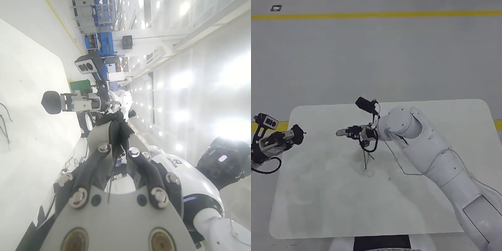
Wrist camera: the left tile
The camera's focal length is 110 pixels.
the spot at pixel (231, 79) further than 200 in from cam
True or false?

False

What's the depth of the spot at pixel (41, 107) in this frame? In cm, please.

40.5 cm from the camera.

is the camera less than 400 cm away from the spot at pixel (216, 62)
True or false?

True

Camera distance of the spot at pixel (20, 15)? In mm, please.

About 1186 mm.

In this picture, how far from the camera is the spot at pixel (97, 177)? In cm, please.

Approximately 7.9 cm.

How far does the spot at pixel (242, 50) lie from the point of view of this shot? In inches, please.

I'd say 81.6 in.

